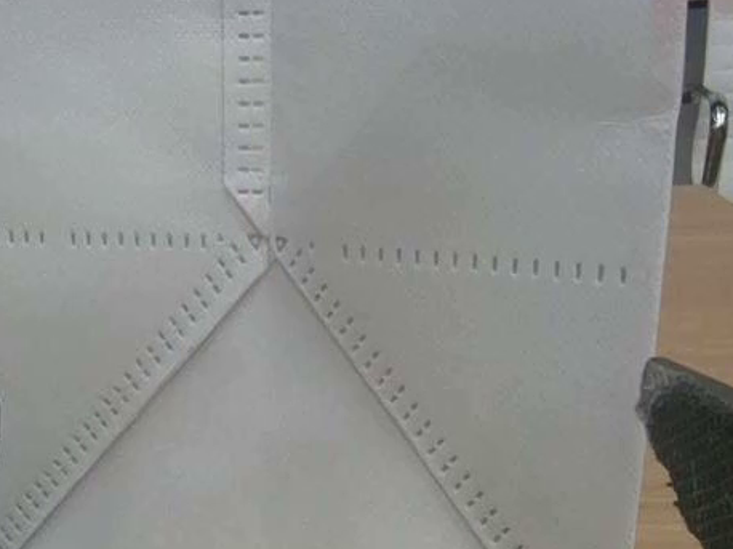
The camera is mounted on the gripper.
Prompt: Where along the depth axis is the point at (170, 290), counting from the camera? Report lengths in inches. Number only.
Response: 8.3

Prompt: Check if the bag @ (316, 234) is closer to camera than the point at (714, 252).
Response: yes

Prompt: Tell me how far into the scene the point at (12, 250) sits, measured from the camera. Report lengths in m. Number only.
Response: 0.213

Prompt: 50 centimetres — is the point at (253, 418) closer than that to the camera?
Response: yes

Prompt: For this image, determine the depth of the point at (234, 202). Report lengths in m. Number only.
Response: 0.203

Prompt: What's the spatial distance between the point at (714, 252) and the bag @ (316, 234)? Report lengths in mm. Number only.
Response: 458

